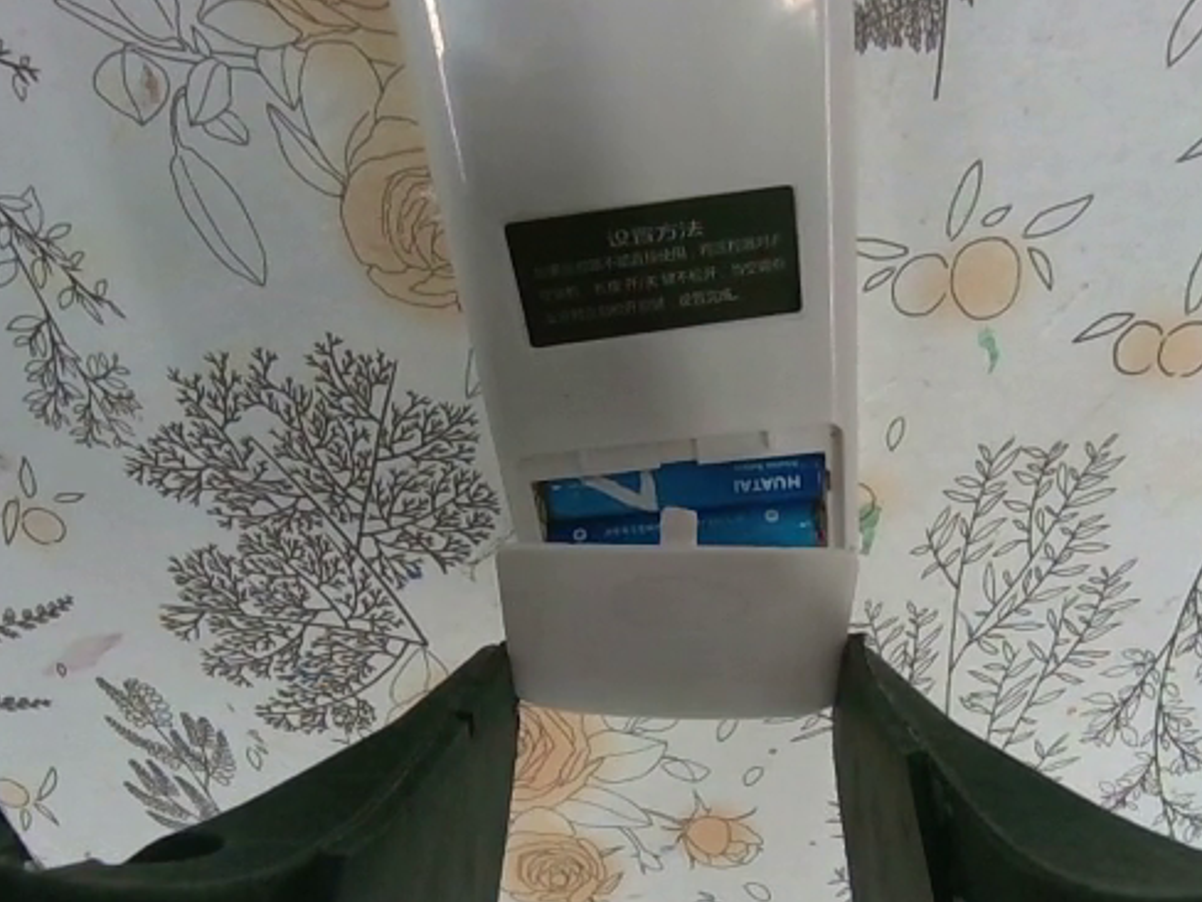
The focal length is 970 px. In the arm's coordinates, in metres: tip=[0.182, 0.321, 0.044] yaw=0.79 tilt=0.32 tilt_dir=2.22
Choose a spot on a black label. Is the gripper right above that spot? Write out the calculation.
Black label: at (705, 260)
Spot straight below the gripper: (679, 664)
Offset right in the image ≈ 0.005 m
Offset up in the image ≈ 0.059 m
Image right, in the arm's axes = (cos(yaw), sin(yaw)) = (cos(0.79), sin(0.79)) = (0.704, 0.710)
Image up, in the arm's axes = (-sin(yaw), cos(yaw)) = (-0.710, 0.704)
Move = offset right × image right + offset up × image up = 0.005 × (0.704, 0.710) + 0.059 × (-0.710, 0.704) = (-0.038, 0.045) m
Goal = tip + move = (0.182, 0.321) + (-0.038, 0.045) = (0.144, 0.366) m
Length of the move = √((-0.038)² + 0.045²) = 0.059 m
Lined up (within 0.02 m)? 0.059 ≥ 0.02, so no
